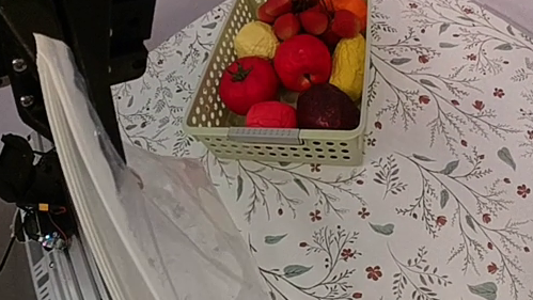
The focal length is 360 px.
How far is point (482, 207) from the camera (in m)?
0.344
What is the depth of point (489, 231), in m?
0.330
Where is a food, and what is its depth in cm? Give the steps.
Pixel: (250, 83)
Edges: (221, 98), (274, 69)
Apparent size = √((274 − 221)² + (98 − 69)²) = 60 px
Physical size ≈ 7.7 cm
Distance = focal length × physical size ÷ apparent size = 360 × 7.7 ÷ 60 = 46.2 cm
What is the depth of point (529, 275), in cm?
29.2
